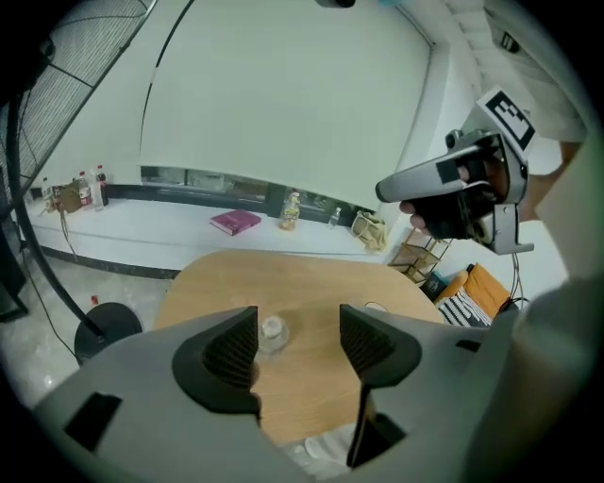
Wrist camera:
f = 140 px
**Calculate the distance from the spot at pixel column 363, row 174 to the spot at pixel column 227, row 252. Give it in cm. Round it. Don't use digits.**
One hundred four centimetres.

**The table at pixel column 310, row 282 and the spot at pixel column 384, row 143: which of them is farther from the lens?**
The spot at pixel column 384, row 143.

**Please report the distance between the lens and the spot at pixel column 294, row 259. Give it in cm. Round it. Don't use digits.**
Fifty-three centimetres.

**Find any container and give the pixel.**
column 275, row 333

